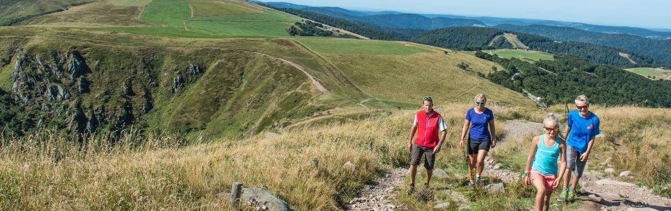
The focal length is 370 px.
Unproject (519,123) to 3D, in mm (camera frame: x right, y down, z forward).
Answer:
(7935, 759, 15777)

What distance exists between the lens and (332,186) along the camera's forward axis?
7.01 metres

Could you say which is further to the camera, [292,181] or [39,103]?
[39,103]

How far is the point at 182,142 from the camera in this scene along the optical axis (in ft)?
29.1

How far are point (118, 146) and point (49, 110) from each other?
8684 centimetres

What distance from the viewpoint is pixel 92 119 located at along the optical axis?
74433mm

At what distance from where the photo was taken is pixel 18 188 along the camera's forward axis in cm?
437

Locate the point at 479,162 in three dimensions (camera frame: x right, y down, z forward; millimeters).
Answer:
(2896, 1140, 7393)

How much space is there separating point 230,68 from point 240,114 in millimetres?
16917

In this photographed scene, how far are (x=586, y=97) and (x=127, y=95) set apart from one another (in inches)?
3307

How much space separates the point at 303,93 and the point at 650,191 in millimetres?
54718

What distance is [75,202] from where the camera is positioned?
4.23 metres

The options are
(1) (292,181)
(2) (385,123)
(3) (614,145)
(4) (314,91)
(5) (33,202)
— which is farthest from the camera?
(4) (314,91)

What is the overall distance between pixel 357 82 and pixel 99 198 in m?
70.5

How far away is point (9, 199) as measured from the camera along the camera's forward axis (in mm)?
4197

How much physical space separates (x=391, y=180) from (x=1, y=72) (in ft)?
325

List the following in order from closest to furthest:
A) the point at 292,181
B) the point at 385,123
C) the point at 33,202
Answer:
the point at 33,202, the point at 292,181, the point at 385,123

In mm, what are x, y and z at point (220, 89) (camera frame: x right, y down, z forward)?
(-23110, -3233, 76103)

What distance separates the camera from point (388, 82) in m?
75.4

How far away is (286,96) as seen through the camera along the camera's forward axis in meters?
63.0

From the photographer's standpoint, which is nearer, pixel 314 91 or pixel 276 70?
pixel 314 91

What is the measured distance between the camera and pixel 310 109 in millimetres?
52603

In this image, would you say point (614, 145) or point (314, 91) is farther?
point (314, 91)
